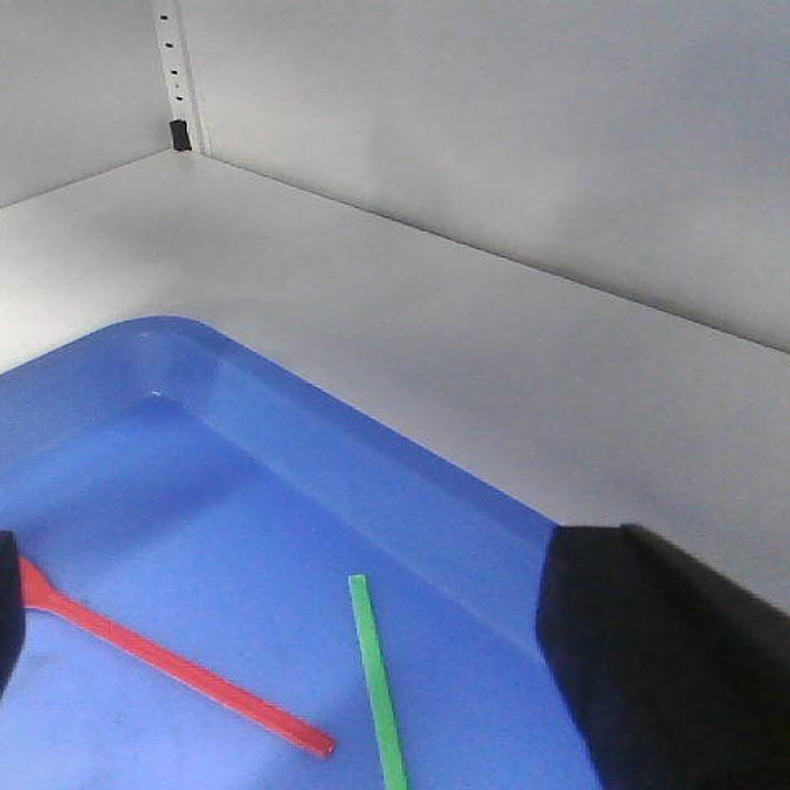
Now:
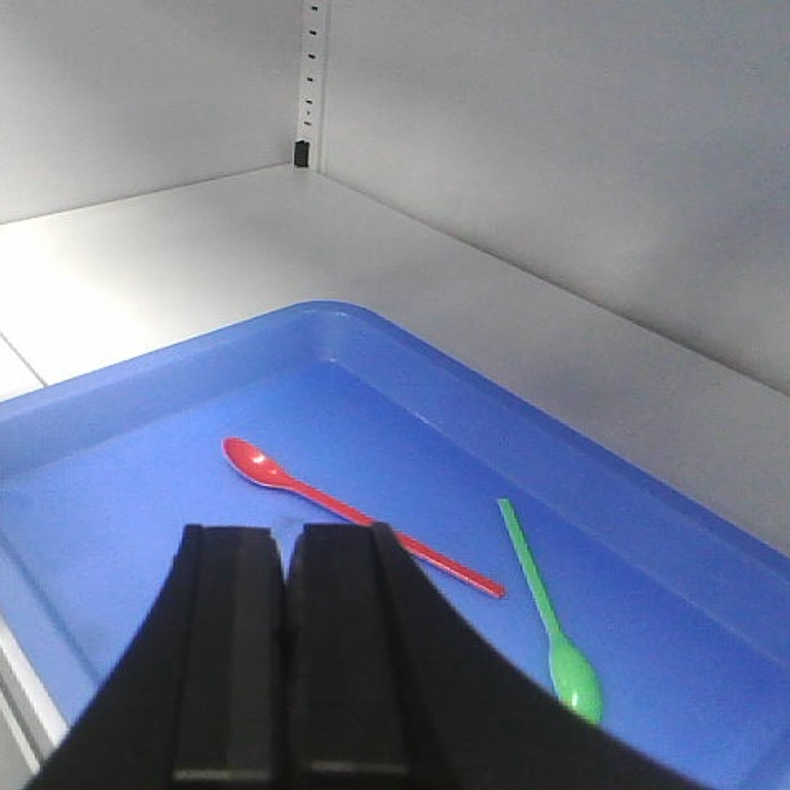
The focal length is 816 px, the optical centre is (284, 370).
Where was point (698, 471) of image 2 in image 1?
[648, 488]
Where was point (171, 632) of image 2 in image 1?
on the gripper
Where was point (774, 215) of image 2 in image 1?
[719, 116]
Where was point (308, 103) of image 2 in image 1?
[173, 74]
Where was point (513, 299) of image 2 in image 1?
[420, 276]
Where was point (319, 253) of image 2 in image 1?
[187, 252]
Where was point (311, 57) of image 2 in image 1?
[164, 18]
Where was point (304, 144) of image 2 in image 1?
[181, 124]
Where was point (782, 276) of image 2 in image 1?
[744, 197]
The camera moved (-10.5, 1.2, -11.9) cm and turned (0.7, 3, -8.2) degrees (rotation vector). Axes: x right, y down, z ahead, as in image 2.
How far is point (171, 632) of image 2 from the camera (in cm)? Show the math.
Match in image 1: it moves with the camera, so can't triangulate
Depth by eye ≈ 8.9 cm
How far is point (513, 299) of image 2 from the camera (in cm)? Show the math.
Match in image 1: (420, 276)
Lens distortion: small
Without the rotation = (420, 276) rotated by (-0.7, -3, 8.2) degrees = (388, 304)
Shift in x = 388 − 513 = -125 px
Pixels from centre = 388 − 284 = 104 px
Depth = (focal length × move right − pixels from centre × move ahead) ÷ shift = (816 × (-10.5) − 104 × (-11.9)) ÷ (-125) = (-8568 − (-1237.6)) ÷ (-125) = -7330.4 ÷ (-125) = 58.6 cm
